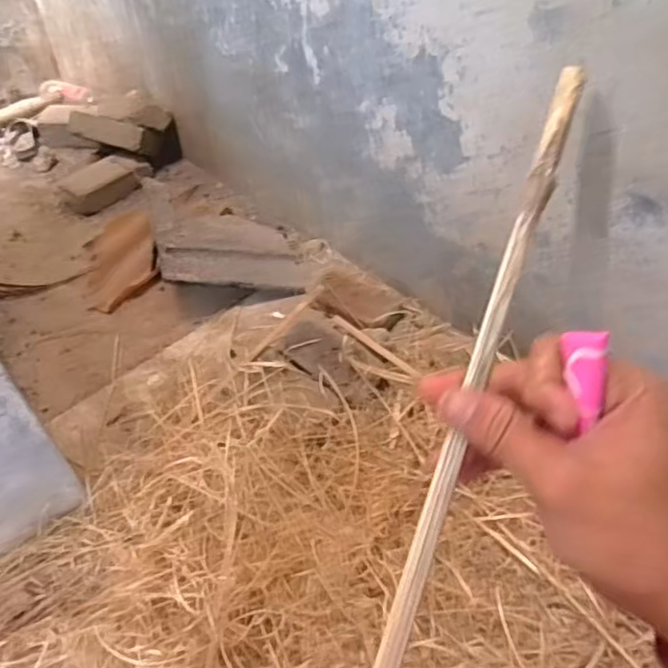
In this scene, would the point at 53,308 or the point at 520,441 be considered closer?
the point at 520,441

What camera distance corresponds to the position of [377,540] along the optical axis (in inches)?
33.38

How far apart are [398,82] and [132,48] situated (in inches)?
33.94

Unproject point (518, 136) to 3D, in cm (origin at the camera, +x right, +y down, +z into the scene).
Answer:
(26.0, -27.8, 88.2)

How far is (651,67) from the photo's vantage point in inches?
28.11

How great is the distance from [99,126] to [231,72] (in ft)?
1.32

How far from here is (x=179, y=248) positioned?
4.025ft

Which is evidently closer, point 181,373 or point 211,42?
point 181,373

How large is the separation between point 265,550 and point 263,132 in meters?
0.87

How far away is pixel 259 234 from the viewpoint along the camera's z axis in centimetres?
136.4

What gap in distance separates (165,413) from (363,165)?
1.853 ft

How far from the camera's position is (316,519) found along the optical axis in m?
0.86

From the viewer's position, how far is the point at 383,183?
3.717 feet

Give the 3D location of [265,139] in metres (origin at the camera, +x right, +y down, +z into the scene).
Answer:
(-0.147, -0.417, 1.335)

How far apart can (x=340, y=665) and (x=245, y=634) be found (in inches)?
4.91

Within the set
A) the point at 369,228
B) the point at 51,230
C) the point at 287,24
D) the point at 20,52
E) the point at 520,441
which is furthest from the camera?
the point at 20,52

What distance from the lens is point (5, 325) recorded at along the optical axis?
1.25 meters

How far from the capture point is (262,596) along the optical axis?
2.621 ft

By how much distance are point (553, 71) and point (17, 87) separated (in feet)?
5.27

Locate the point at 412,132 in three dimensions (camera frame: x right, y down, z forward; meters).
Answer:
(0.128, -0.330, 1.022)

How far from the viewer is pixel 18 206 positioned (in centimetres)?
151.0

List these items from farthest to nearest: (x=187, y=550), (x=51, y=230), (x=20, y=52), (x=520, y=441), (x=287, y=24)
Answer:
1. (x=20, y=52)
2. (x=51, y=230)
3. (x=287, y=24)
4. (x=187, y=550)
5. (x=520, y=441)

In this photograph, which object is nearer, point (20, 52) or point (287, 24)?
point (287, 24)
